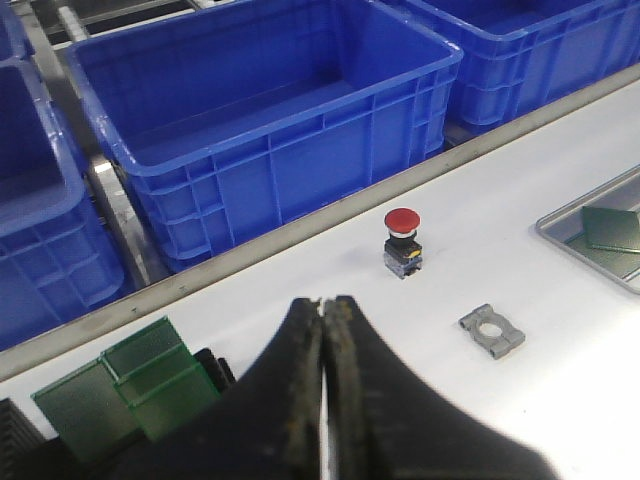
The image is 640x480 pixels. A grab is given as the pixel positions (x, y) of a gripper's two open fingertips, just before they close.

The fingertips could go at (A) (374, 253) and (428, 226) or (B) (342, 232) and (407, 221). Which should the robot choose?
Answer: A

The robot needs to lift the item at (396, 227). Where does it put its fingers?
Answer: [[376, 240], [430, 239]]

